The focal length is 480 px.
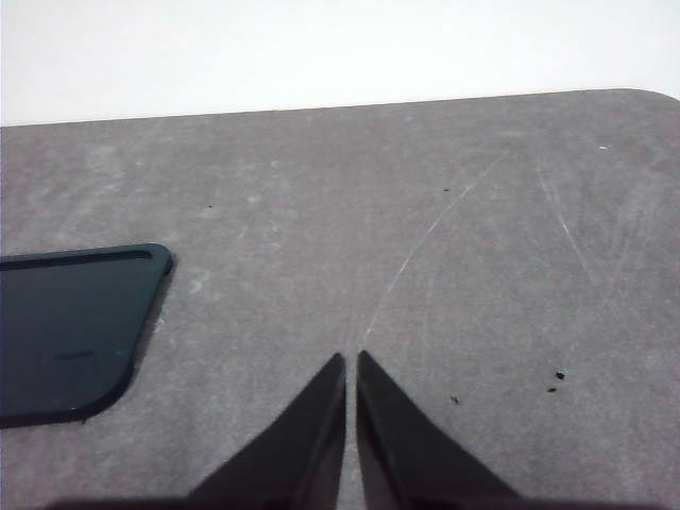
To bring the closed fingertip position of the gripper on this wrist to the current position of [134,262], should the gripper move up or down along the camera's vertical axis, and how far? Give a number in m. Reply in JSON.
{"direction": "up", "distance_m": 0.023}

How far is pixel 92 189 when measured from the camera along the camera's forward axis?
48.9cm

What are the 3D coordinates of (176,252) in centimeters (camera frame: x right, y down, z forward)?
(-13.9, -0.1, 38.8)

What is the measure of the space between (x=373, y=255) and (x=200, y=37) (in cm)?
42.7

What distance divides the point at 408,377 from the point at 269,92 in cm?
51.2

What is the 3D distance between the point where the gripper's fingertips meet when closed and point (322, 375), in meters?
0.018

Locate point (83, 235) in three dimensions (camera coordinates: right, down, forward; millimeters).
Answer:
(-228, -16, 414)

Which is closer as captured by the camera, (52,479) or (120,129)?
(52,479)

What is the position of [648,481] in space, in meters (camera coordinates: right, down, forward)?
(0.134, 0.102, 0.214)

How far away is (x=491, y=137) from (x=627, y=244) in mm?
244

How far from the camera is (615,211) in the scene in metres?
0.415

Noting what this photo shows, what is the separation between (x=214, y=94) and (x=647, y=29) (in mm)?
600

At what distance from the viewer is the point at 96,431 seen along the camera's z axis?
0.810 ft

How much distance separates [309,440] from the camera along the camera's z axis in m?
0.080

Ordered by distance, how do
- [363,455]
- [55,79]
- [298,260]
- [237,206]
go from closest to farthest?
[363,455] < [298,260] < [237,206] < [55,79]

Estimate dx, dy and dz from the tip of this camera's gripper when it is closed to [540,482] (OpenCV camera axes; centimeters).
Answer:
(8.5, 7.3, 9.2)

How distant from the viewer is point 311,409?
9.1 cm

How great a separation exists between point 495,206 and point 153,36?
0.483 metres

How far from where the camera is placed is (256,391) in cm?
26.5

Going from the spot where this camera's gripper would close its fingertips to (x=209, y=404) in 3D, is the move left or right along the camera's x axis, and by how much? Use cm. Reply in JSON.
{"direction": "left", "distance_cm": 7.6}

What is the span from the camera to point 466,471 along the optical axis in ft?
0.235

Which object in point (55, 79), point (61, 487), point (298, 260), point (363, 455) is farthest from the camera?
point (55, 79)

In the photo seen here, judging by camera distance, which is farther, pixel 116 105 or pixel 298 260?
pixel 116 105

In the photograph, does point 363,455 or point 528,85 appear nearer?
point 363,455

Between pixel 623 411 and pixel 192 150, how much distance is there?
50.4 cm

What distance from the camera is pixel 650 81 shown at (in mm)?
696

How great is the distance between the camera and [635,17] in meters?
0.646
